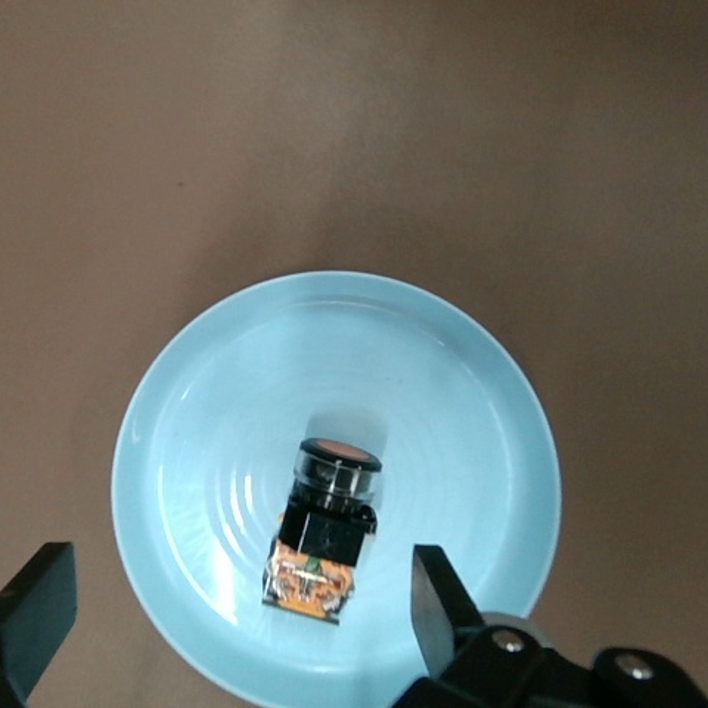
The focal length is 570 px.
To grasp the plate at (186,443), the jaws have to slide left.
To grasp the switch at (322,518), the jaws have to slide right.
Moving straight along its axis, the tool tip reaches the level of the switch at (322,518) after 5.8 cm.
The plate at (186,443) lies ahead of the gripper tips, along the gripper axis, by 8.9 cm.
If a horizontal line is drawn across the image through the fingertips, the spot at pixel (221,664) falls below it.
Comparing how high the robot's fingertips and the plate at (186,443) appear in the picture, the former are lower.
